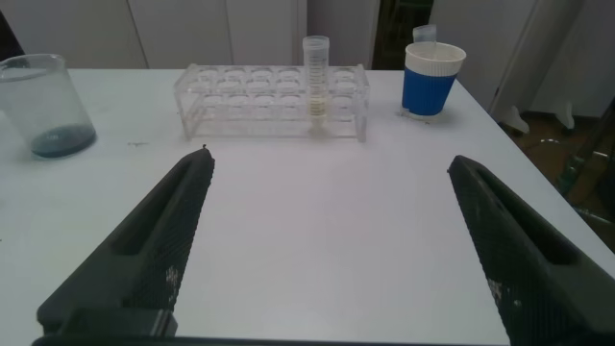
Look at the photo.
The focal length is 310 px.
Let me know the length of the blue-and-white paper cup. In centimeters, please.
10.6

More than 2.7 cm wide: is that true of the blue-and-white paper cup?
Yes

